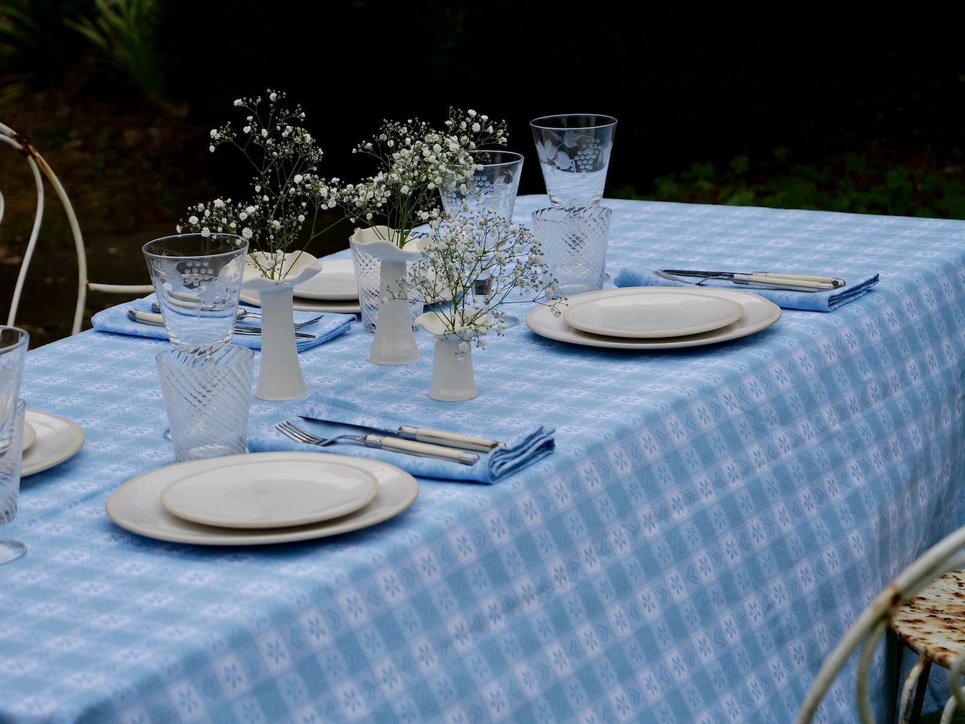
the folded napkin @ (408,463) max extent	0.26 m.
the white dinner plate @ (179,530) max extent	0.26 m.
the white dinner plate @ (179,530) range from camera	1.57 m.
camera range to the dinner knife @ (424,435)	1.73 m.
